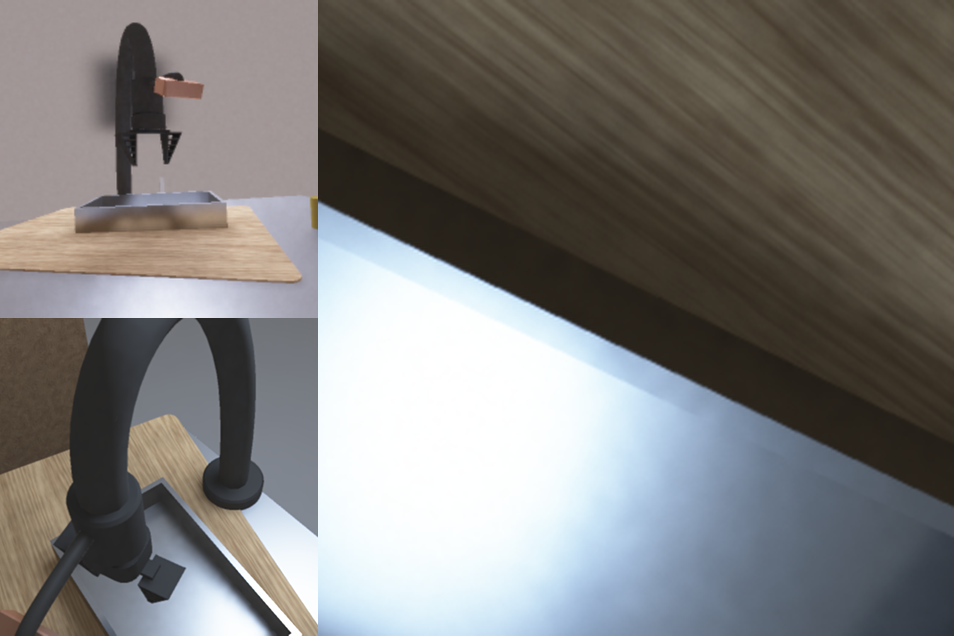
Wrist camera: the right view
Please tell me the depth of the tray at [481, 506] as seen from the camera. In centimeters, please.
I'd estimate 25.9 cm.
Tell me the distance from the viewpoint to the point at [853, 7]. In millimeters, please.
Roughly 211 mm from the viewpoint.
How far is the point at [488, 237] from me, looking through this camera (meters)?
It's roughly 0.211 m from the lens.
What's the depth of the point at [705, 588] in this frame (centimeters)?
Around 27.2 cm.
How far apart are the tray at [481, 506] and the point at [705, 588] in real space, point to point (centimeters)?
Around 7.5 cm.
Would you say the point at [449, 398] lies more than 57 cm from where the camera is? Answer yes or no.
No.
